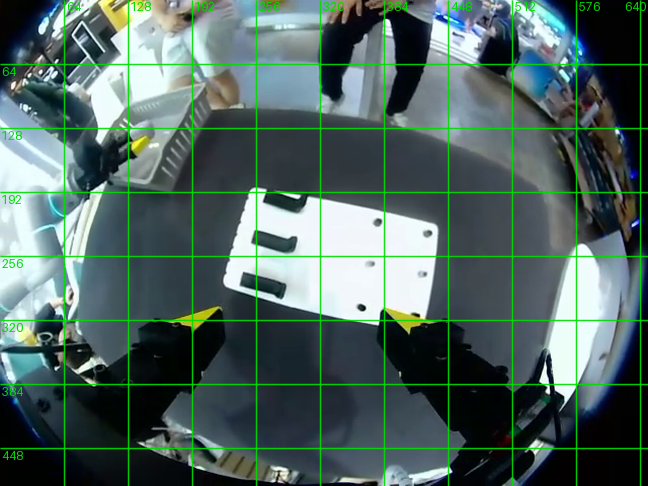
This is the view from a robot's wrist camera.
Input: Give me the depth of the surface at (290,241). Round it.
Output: About 0.28 metres.
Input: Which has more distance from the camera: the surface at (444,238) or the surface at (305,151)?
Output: The surface at (305,151).
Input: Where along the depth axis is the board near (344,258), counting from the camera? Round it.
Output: About 0.29 metres.
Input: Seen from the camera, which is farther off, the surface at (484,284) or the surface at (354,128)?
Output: The surface at (354,128).
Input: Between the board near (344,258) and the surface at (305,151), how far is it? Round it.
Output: About 0.19 metres.
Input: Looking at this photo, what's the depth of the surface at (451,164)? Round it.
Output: About 0.31 metres.
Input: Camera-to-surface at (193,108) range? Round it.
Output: About 0.31 metres.
